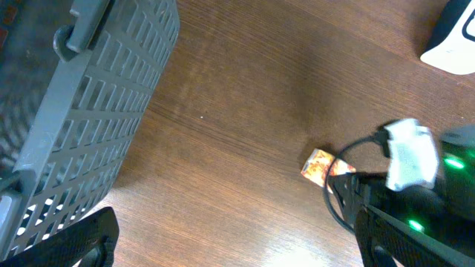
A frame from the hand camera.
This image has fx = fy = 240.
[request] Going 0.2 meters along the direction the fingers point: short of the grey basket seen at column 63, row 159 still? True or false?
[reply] false
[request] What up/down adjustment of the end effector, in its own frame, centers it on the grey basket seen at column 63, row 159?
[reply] down by 0.036 meters
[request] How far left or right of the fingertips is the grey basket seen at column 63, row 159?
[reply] left by 0.149 meters
